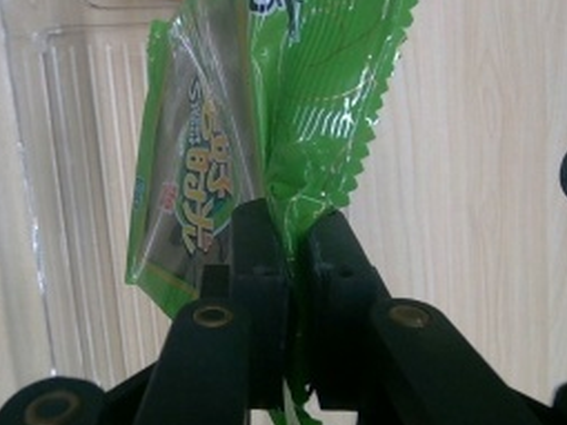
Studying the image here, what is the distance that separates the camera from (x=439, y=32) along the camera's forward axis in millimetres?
343

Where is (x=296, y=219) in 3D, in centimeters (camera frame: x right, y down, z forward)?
(0.2, 0.1, 8.3)

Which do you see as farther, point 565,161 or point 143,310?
point 565,161

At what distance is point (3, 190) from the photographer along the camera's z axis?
272mm

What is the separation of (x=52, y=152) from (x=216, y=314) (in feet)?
0.82

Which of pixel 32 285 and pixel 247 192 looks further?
pixel 32 285

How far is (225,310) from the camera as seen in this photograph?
0.226 feet

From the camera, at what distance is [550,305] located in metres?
0.40

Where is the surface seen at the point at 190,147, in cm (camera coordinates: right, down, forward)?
(-2.8, -1.9, 14.1)

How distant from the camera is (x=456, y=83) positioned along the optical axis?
0.35m

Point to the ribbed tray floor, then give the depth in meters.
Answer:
[72,165], 0.282 meters

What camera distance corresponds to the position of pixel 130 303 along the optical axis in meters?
0.30

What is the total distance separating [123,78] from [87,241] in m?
0.10

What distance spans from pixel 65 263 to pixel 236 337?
25.8 centimetres

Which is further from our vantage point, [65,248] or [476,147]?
[476,147]

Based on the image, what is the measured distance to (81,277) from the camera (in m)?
0.29

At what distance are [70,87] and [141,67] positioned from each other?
0.04 metres

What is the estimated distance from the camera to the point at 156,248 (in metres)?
0.17
